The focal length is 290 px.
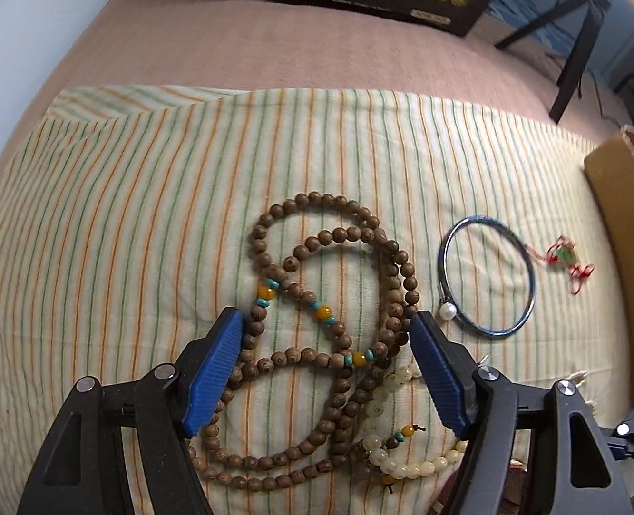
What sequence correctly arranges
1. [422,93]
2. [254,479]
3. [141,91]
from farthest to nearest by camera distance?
[422,93]
[141,91]
[254,479]

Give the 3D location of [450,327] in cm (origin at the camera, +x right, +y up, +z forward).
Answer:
(6.4, -3.5, 13.0)

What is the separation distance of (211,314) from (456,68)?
0.889ft

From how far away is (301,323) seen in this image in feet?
0.401

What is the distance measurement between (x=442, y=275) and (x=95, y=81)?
28.4cm

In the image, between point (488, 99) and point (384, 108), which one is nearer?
point (384, 108)

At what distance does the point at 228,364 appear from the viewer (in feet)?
0.309

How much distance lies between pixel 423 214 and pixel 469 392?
0.329 ft

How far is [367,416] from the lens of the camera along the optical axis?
0.371ft

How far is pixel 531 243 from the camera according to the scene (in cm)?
15.0

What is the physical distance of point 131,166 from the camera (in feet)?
0.434

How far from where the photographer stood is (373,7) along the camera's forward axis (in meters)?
0.210

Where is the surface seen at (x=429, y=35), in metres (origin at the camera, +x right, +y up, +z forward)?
(0.114, 0.224, 0.218)

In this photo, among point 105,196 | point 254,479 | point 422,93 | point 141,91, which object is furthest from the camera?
point 422,93

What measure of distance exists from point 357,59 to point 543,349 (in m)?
0.239

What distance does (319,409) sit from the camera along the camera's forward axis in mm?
112

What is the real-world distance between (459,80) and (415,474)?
0.917 ft

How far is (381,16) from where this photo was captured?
0.219 meters

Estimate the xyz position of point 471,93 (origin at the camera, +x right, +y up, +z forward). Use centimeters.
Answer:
(12.8, 13.4, 19.1)

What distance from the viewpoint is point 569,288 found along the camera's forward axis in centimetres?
14.3

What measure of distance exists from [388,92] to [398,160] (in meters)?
0.058

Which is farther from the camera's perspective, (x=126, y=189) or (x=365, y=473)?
(x=126, y=189)

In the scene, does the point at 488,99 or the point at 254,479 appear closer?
the point at 254,479
